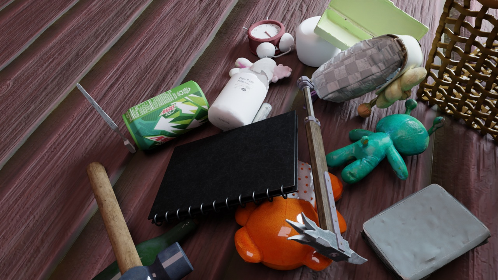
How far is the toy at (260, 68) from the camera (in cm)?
73.1
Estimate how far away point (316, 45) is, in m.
0.704
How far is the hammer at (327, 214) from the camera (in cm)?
51.1
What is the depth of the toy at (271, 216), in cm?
50.2
